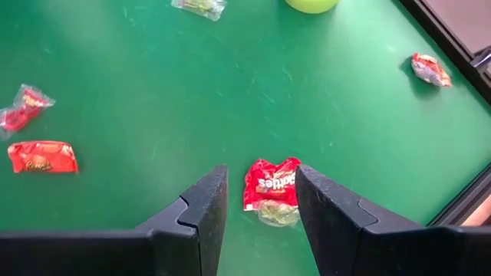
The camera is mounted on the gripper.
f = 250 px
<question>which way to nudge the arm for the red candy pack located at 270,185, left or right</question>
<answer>That's right.</answer>
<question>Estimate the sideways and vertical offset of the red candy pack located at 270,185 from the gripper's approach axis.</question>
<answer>Shift 1.0 in to the right and 4.7 in down.</answer>
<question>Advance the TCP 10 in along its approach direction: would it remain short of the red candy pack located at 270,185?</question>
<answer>No.</answer>
